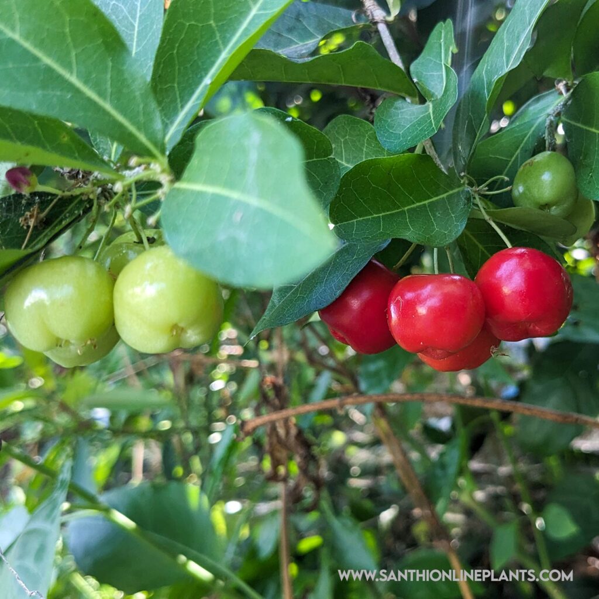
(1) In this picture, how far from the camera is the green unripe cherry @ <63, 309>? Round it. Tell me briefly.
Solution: The distance from the camera to the green unripe cherry @ <63, 309> is 7 in.
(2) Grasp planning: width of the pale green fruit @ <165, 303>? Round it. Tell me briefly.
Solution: The width of the pale green fruit @ <165, 303> is 1 in.
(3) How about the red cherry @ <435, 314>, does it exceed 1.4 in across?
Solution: no
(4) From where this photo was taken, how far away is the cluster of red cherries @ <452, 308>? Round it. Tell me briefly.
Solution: In camera coordinates, the cluster of red cherries @ <452, 308> has a depth of 7 in.
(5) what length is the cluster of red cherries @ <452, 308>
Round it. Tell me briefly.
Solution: Along its longest axis, the cluster of red cherries @ <452, 308> measures 2 in.
